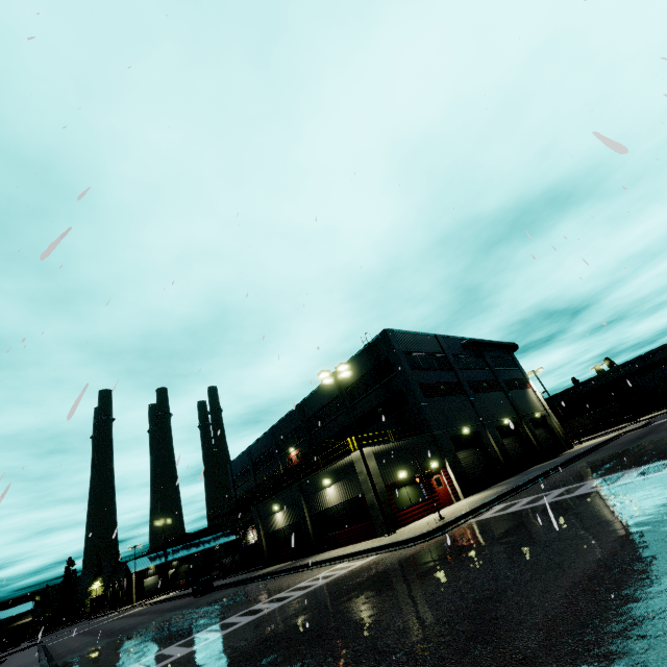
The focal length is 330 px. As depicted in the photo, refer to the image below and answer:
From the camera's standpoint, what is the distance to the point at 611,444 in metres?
28.5

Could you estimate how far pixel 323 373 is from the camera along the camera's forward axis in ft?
71.9

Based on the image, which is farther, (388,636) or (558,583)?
(388,636)

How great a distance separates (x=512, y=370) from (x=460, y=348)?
33.8ft

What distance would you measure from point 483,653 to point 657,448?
59.3 ft

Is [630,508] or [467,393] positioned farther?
[467,393]

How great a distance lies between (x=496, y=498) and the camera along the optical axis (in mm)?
17609

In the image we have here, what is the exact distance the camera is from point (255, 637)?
28.1 feet

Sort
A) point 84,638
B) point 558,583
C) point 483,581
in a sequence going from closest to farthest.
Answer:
point 558,583 → point 483,581 → point 84,638

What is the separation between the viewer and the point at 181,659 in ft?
29.9

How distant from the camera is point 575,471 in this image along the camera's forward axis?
18.6 m

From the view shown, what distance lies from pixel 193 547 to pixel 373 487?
8098 cm

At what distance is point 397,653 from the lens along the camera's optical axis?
4785 millimetres

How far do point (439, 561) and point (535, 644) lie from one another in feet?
21.0

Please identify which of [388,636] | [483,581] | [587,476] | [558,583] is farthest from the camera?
[587,476]

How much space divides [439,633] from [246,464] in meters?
51.2

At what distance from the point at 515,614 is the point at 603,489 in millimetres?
9014

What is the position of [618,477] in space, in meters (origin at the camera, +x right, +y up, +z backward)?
(10.28, -5.21, -12.03)

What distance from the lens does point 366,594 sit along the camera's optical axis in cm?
874

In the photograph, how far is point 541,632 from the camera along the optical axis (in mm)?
3990

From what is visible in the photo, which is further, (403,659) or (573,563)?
(573,563)

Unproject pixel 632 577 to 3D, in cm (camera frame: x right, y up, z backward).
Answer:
(401, -329, -448)

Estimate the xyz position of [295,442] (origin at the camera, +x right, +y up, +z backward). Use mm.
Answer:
(-4748, -13593, -41625)
